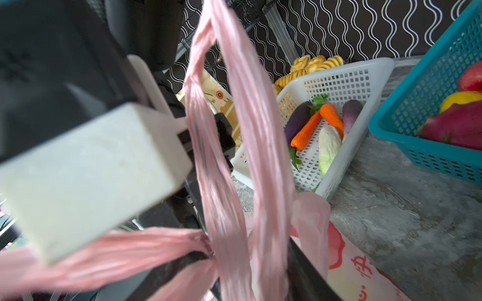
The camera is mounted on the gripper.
Where's the teal basket at (414,101) relative to you, gripper frame, all three ways?
=> right: 30.3 cm, up: 2.4 cm, forward: 21.2 cm
